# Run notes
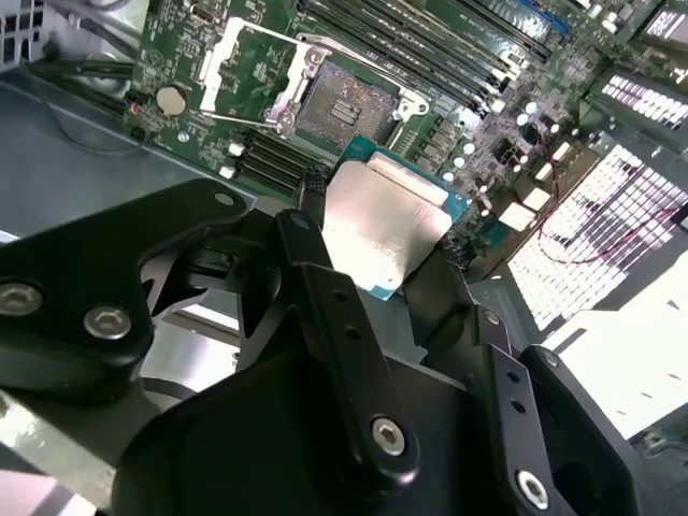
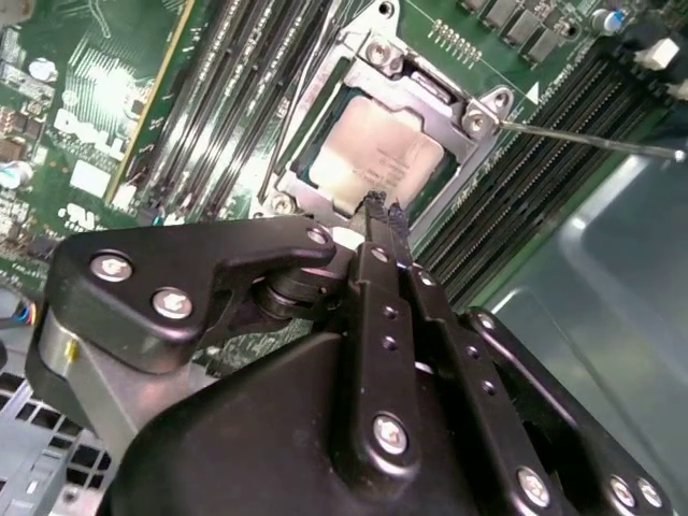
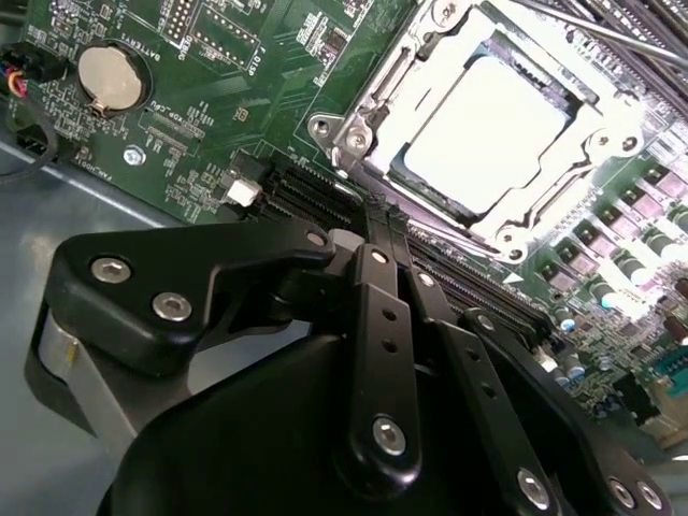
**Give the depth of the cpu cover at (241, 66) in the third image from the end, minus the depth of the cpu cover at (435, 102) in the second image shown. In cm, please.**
13.1 centimetres

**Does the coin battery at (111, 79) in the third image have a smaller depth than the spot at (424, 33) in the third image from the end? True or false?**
true

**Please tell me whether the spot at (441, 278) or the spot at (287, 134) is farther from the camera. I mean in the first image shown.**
the spot at (287, 134)

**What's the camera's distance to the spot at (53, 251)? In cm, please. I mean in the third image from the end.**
about 6.7 centimetres

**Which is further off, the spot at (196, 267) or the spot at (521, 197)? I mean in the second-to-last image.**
the spot at (521, 197)

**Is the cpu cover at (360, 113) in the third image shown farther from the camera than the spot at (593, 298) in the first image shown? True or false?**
false

